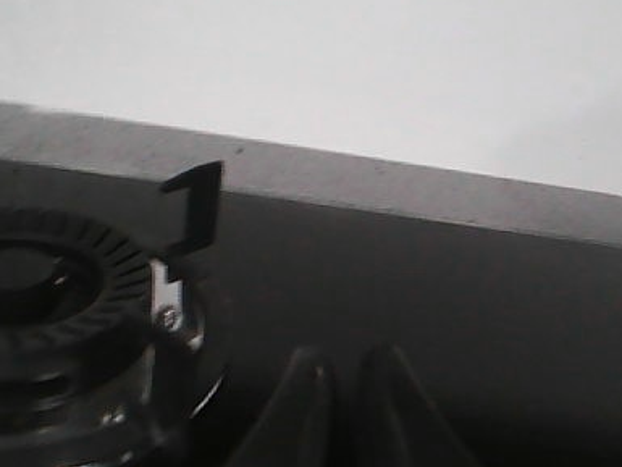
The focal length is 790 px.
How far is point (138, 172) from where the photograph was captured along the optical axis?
0.506 meters

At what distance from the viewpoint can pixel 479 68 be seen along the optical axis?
0.557m

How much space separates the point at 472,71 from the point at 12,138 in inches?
12.33

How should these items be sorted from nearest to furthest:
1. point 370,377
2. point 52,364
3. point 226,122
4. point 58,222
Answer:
point 370,377, point 52,364, point 58,222, point 226,122

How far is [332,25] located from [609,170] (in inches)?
9.58

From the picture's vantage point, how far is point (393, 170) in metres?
0.572

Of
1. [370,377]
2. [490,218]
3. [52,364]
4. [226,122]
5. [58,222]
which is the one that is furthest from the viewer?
[226,122]

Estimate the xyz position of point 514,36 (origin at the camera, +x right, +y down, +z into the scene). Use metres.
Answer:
(0.143, -0.138, 0.546)

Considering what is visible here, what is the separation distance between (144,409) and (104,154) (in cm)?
26.0

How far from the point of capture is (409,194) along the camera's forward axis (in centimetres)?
54.4

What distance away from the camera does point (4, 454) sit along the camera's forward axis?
0.930 feet

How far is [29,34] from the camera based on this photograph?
0.538 meters

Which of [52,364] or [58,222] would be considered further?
[58,222]

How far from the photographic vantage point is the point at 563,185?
0.606 m

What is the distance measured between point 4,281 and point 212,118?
10.74 inches

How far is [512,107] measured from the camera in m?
0.572

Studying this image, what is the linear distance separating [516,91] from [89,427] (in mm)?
392

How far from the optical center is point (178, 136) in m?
0.564

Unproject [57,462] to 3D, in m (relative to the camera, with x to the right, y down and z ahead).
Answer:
(-0.086, 0.077, 0.283)

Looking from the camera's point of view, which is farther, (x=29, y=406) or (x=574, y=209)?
(x=574, y=209)

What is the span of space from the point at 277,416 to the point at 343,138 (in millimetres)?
496

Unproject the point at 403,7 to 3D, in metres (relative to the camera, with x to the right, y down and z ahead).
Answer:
(0.063, -0.154, 0.533)

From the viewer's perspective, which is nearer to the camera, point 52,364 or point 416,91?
point 52,364
